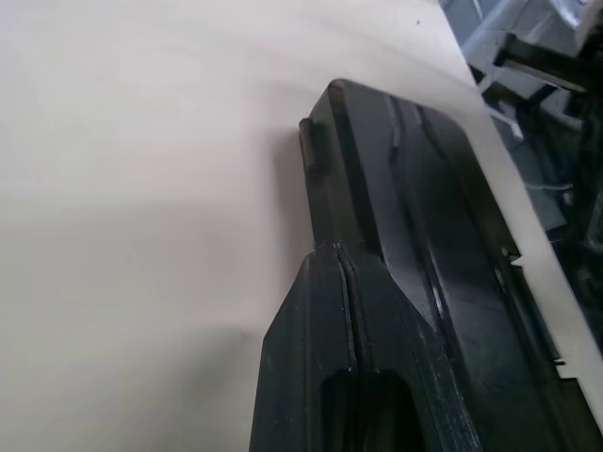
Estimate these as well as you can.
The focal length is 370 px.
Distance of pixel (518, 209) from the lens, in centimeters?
22.9

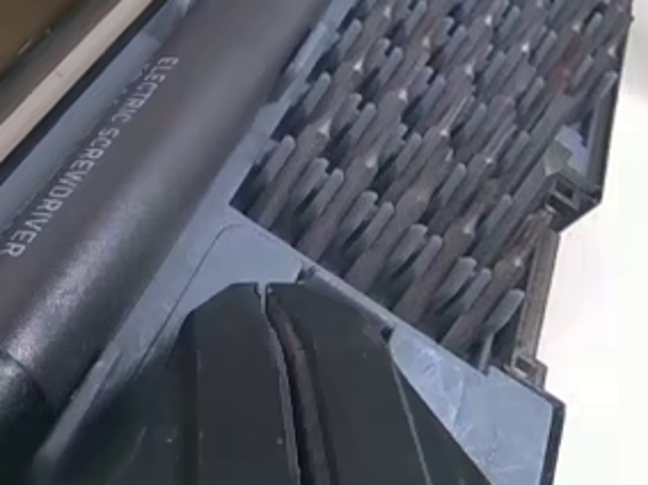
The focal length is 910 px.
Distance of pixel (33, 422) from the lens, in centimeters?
8.9

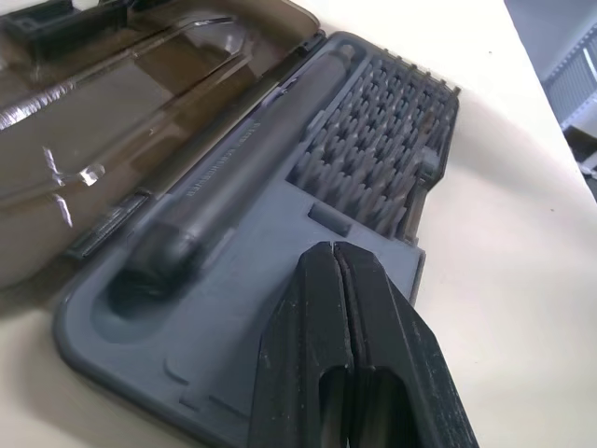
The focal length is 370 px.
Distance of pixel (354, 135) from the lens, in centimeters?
14.4

